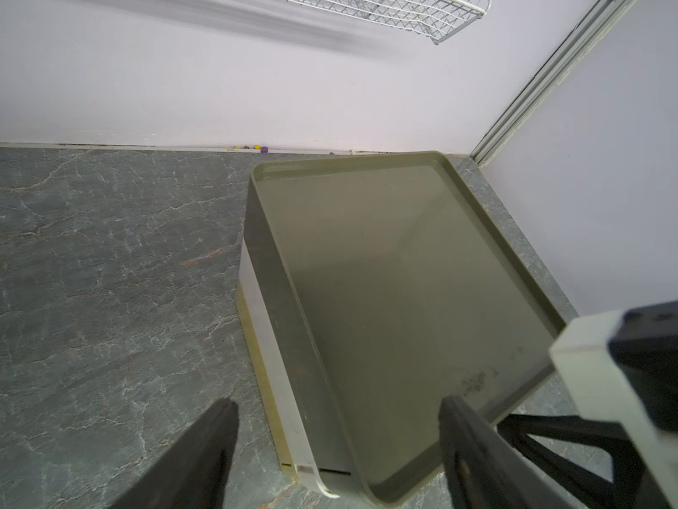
<question>What distance is the cabinet at (386, 286) from the camera at in millimetres? No need to be exact. Use a full sentence.</question>
<answer>The z-distance from the camera to the cabinet at (386, 286) is 171 millimeters.</answer>
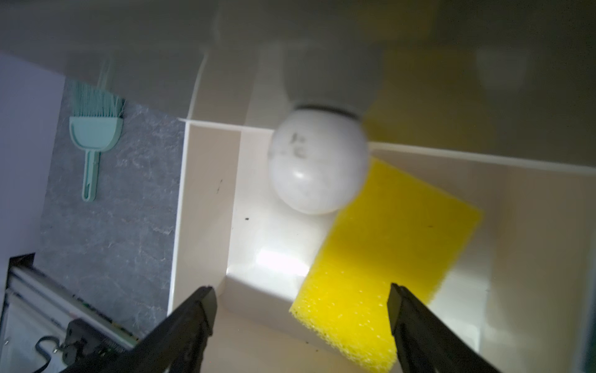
<question>What distance is the spot at (66, 347) from the camera at in millimetres? No need to be exact. Use a full sentence.</question>
<answer>The z-distance from the camera to the spot at (66, 347) is 335 millimeters.</answer>
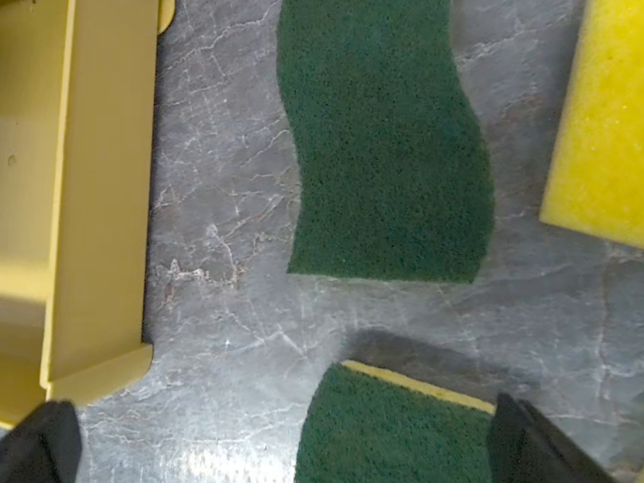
<question>What distance is the drawer at (100, 164) from the camera at in millimetres? No need to be exact. Use a full sentence.</question>
<answer>The z-distance from the camera to the drawer at (100, 164) is 183 millimeters.</answer>
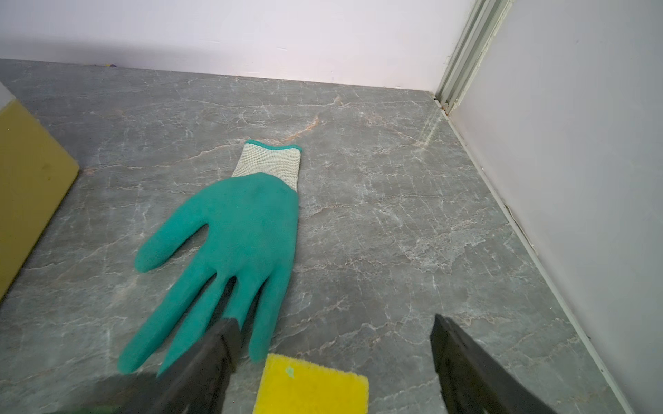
<question>What distance is the green glove at (243, 243) from the camera at in millimetres? No need to be exact. Use a full sentence.</question>
<answer>The z-distance from the camera to the green glove at (243, 243) is 190 millimeters.</answer>
